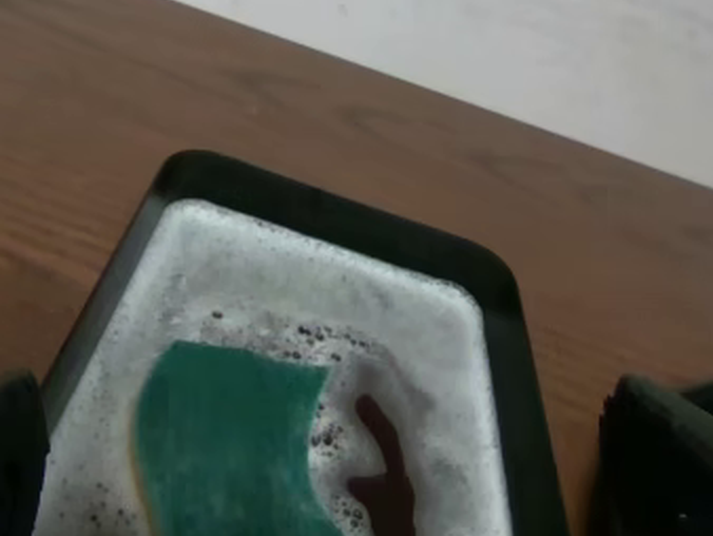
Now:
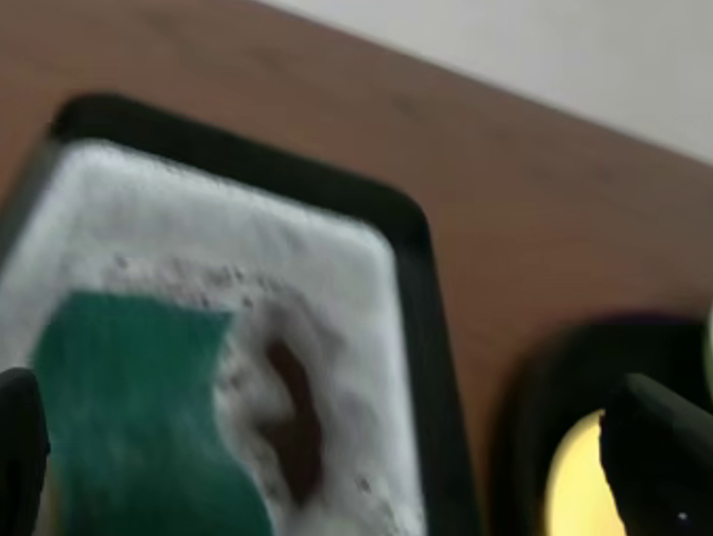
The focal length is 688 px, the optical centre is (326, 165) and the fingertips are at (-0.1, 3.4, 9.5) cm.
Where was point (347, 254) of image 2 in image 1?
[435, 314]
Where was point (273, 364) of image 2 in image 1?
[363, 421]
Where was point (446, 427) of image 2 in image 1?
[540, 496]
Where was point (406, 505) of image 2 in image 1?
out of view
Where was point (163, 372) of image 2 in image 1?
[259, 426]
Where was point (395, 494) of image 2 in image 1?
out of view
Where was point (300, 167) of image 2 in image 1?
[389, 226]
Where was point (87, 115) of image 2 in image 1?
[187, 172]
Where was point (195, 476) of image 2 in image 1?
[292, 532]
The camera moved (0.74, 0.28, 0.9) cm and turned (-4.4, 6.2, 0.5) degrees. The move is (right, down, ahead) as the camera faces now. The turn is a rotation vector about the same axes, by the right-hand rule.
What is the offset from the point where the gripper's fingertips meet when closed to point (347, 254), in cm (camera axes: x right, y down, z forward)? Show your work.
Match in image 1: (435, 314)
Lens distortion: small, but the parallax is too slight for a reliable depth
Depth by eye ≈ 35.3 cm
Right of the camera = (x - centre x) × depth / focal length = (347 - 326) × 35.3 / 688 = 1.1 cm
Down from the camera = (y - centre y) × depth / focal length = (254 - 165) × 35.3 / 688 = 4.6 cm
From the fingertips = (right, down, depth) - fingertips = (1.1, 4.6, 35.3) - (-0.1, 3.4, 9.5) = (1.2, 1.2, 25.8) cm
Between the fingers? no
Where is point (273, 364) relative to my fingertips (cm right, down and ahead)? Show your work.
Match in image 1: (363, 421)
Lens distortion: small, but the parallax is too slight for a reliable depth
Depth by eye ≈ 28.3 cm
Right of the camera = (x - centre x) × depth / focal length = (273 - 326) × 28.3 / 688 = -2.2 cm
Down from the camera = (y - centre y) × depth / focal length = (364 - 165) × 28.3 / 688 = 8.2 cm
From the fingertips = (right, down, depth) - fingertips = (-2.2, 8.2, 28.3) - (-0.1, 3.4, 9.5) = (-2.1, 4.8, 18.8) cm
Between the fingers? no
